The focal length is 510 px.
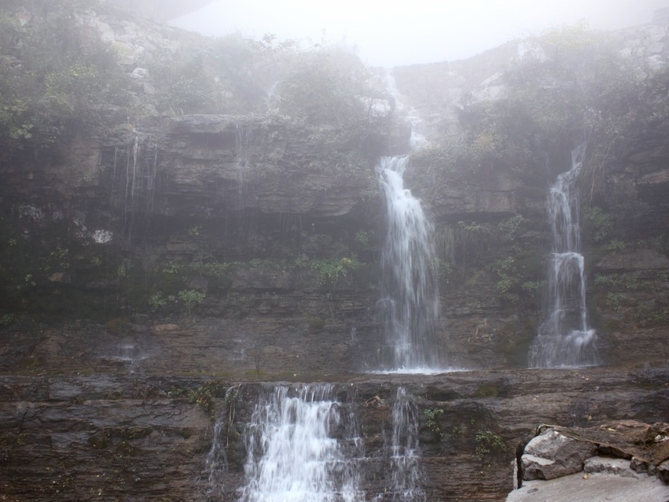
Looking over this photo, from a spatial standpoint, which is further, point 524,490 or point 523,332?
point 523,332

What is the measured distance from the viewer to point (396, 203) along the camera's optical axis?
15.8 metres

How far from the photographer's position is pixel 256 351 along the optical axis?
14.0 metres

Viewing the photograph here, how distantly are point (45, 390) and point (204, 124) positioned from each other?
8519mm

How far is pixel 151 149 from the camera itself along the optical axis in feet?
47.5

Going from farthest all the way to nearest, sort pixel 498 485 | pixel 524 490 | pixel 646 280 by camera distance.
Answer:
pixel 646 280
pixel 498 485
pixel 524 490

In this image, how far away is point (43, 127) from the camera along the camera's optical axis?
44.3ft

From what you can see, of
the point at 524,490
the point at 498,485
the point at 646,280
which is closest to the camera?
the point at 524,490

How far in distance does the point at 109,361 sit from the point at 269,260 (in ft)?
17.1

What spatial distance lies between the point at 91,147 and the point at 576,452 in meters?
13.7

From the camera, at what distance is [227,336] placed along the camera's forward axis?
556 inches

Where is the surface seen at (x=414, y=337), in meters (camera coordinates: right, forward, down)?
(2.26, 14.48, 2.43)

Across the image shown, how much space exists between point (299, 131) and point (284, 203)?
2471 millimetres

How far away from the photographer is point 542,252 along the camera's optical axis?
15.0m

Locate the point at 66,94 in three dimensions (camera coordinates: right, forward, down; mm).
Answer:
(-7718, 14556, -4514)

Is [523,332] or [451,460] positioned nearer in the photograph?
[451,460]

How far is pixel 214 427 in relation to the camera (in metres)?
9.69

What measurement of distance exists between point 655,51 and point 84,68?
69.2 feet

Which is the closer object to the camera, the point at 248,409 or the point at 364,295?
the point at 248,409

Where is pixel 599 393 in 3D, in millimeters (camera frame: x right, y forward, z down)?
(4831, 9450, 2591)

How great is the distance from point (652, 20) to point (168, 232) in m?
23.7

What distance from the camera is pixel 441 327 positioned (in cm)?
1451

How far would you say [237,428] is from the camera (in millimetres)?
9709
